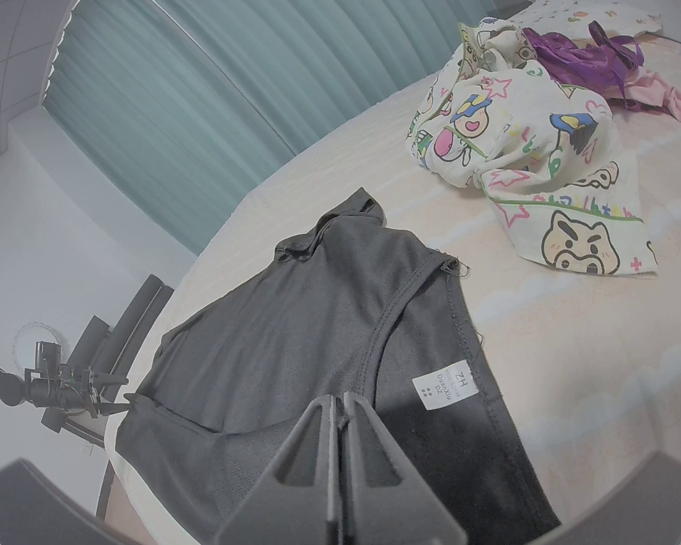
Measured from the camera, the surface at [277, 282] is 29.5 centimetres away.
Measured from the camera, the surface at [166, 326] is 55.5 centimetres away.
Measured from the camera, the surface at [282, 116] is 130.3 centimetres away.
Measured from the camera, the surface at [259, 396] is 18.2 centimetres away.
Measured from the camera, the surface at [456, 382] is 10.8 centimetres away.
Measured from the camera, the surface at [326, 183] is 47.0 centimetres away.
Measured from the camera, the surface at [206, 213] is 193.3 centimetres away.
